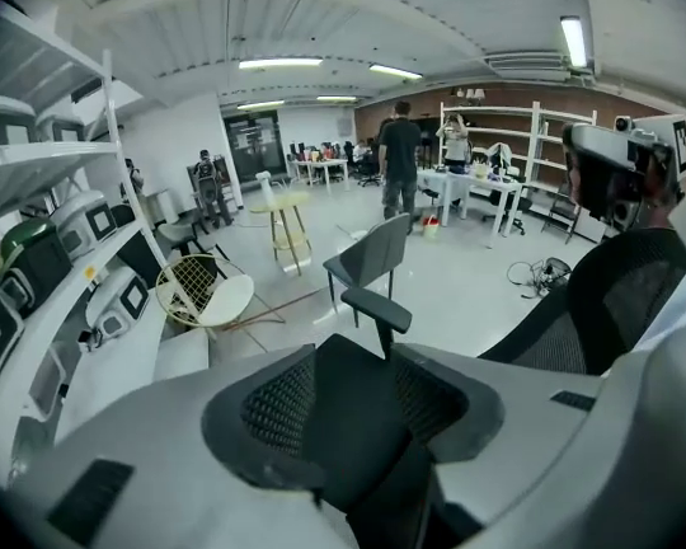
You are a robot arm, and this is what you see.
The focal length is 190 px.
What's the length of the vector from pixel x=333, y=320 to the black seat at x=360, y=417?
about 102 cm
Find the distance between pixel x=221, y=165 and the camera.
about 359 cm
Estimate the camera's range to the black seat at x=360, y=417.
about 48 cm
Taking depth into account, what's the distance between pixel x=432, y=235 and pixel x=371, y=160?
about 403 cm
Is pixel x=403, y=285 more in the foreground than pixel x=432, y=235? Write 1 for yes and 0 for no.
1
